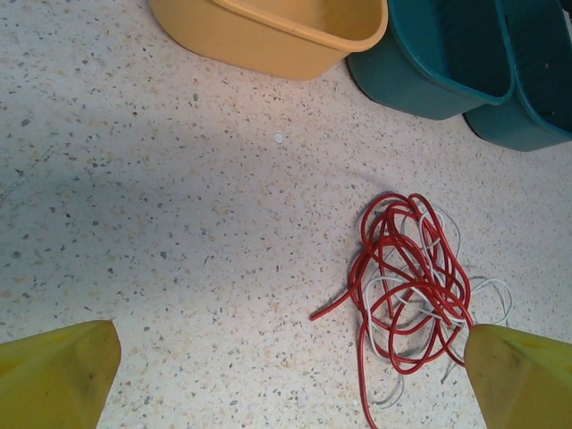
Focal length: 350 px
Q1. If the teal plastic bin near (412, 71) were shoved to the right across the picture, would it head toward the edge or the middle?
[a] the edge
[b] the middle
A1. [a] the edge

Q2. Which way should the gripper drift, right or left, to bump into the teal plastic bin near (412, 71)?
[a] left
[b] right
A2. [b] right

